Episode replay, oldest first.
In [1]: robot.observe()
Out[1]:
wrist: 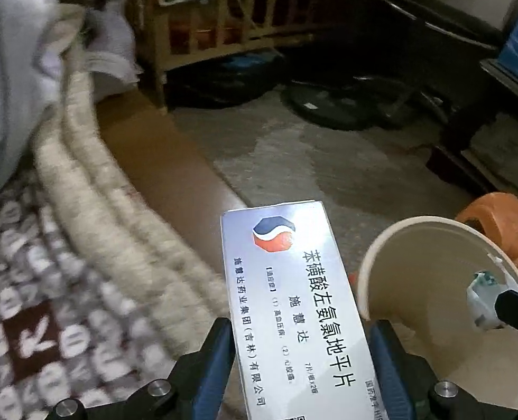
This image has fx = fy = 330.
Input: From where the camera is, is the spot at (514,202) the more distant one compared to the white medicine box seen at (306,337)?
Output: yes
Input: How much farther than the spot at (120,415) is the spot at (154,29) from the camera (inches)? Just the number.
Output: 27.5
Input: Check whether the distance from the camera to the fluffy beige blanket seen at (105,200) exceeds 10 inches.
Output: no
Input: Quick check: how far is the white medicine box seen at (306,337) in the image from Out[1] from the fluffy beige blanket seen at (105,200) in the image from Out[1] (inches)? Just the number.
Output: 6.5
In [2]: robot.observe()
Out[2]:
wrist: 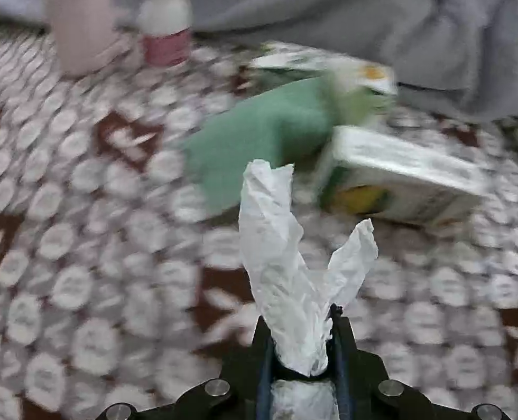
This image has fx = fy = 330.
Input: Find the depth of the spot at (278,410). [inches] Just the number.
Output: 3.3
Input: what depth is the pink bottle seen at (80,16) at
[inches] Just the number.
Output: 9.1
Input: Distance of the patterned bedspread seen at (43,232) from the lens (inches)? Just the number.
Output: 7.0
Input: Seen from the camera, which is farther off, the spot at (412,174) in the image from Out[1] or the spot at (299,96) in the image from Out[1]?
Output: spot at (299,96) in the image from Out[1]
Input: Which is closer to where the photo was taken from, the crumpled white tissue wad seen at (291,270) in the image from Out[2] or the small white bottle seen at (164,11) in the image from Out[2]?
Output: crumpled white tissue wad
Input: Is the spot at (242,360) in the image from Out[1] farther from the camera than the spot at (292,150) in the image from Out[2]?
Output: no
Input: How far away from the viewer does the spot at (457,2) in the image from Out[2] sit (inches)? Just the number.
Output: 8.3
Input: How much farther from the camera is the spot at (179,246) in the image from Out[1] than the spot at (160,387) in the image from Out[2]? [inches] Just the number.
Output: 2.6
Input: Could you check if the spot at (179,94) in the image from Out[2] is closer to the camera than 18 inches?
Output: yes
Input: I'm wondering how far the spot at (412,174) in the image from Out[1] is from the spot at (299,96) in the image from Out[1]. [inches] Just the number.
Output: 18.9
